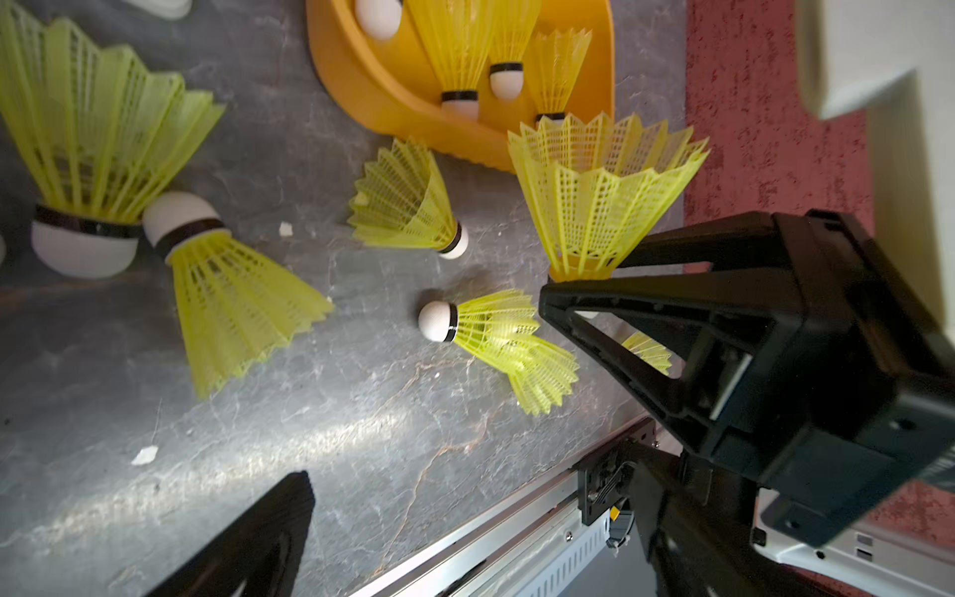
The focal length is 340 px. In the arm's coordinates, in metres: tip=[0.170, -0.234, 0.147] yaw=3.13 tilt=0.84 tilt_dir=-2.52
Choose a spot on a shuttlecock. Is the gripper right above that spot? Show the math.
Shuttlecock: pixel (246, 305)
Going straight down, the gripper lands at: (315, 386)
Offset right in the image ≈ -0.041 m
Offset up in the image ≈ 0.047 m
Image right, in the arm's axes = (cos(yaw), sin(yaw)) = (cos(3.13), sin(3.13)) = (-1.000, 0.012)
Image up, in the arm's axes = (-sin(yaw), cos(yaw)) = (-0.012, -1.000)
Move = offset right * image right + offset up * image up = -0.041 * (-1.000, 0.012) + 0.047 * (-0.012, -1.000) = (0.040, -0.047) m
New position = tip + move = (0.170, -0.234) + (0.040, -0.047) = (0.210, -0.281) m
Distance to move = sqrt(0.040^2 + (-0.047)^2) = 0.062 m
Lined up (within 0.02 m)? 0.062 >= 0.02, so no
